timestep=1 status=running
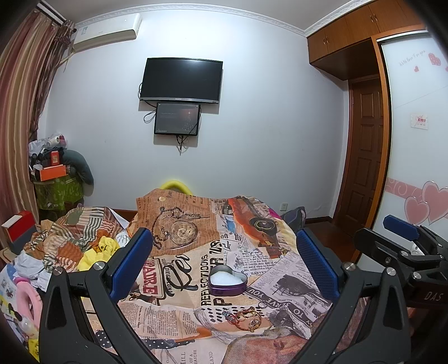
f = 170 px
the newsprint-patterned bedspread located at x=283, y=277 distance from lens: 0.4 m
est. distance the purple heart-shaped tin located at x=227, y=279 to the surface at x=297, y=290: 0.2 m
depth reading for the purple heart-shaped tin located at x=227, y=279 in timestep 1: 0.4 m
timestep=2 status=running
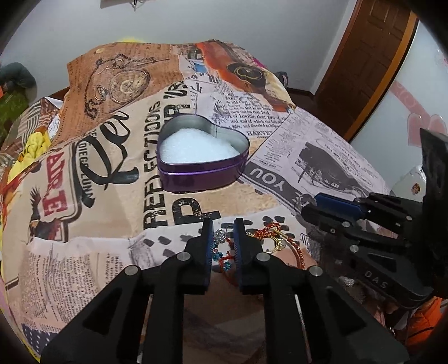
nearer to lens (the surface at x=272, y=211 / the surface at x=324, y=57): the surface at x=272, y=211
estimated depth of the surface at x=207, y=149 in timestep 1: 1.6 m
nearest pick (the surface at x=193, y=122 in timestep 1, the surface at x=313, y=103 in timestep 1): the surface at x=193, y=122 in timestep 1
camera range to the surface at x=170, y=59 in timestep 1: 1.2 m
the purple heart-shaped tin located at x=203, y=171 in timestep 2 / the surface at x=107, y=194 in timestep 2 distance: 0.1 m
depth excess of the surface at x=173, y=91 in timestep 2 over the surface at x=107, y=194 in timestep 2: 0.1 m
